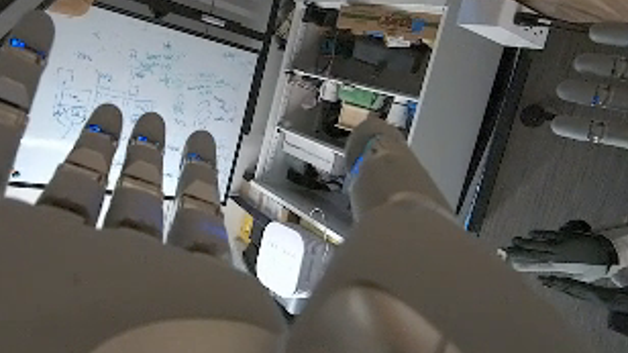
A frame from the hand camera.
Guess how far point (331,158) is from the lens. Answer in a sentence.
Along the camera's viewing axis, point (331,158) is 2330 mm out.
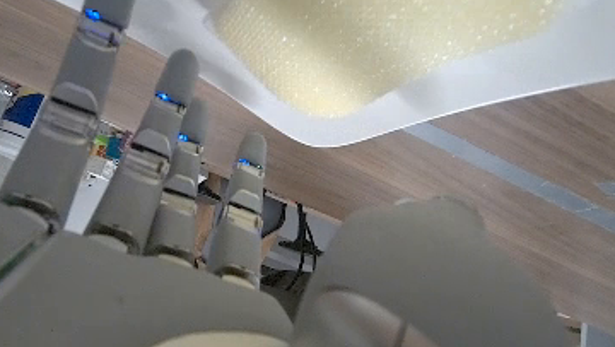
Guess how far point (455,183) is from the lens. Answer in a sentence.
Along the camera's viewing axis, point (455,183) is 294 mm out.
